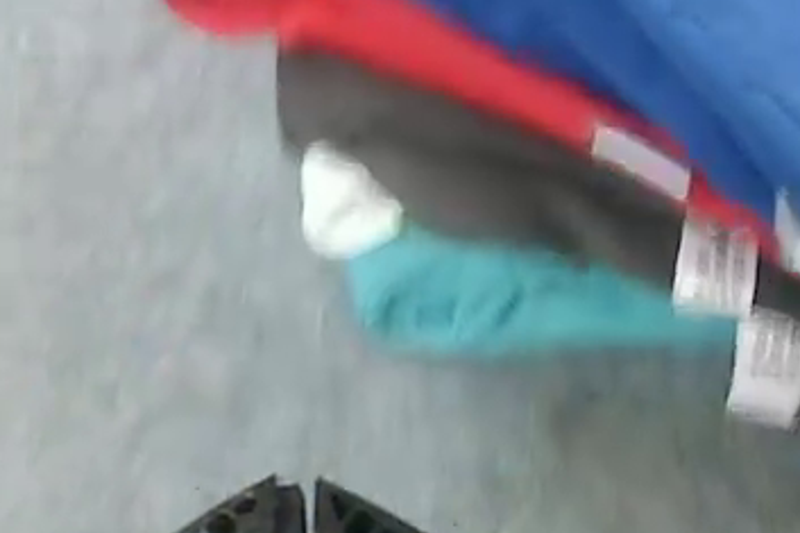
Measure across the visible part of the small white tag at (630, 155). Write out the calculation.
Actual size ≈ 1.6 cm
Edge pixels: (593, 136), (690, 185)
Size in pixels = √((690 − 593)² + (185 − 136)²) = 109 px
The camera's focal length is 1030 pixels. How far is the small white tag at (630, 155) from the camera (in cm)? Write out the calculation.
Distance = focal length × actual size / size in pixels = 1030 × 1.6 / 109 = 15.1 cm
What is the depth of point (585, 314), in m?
0.20
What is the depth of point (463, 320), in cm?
19.6
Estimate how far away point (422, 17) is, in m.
0.15
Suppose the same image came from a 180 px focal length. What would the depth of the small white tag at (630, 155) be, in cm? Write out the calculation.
Distance = focal length × actual size / size in pixels = 180 × 1.6 / 109 = 2.6 cm
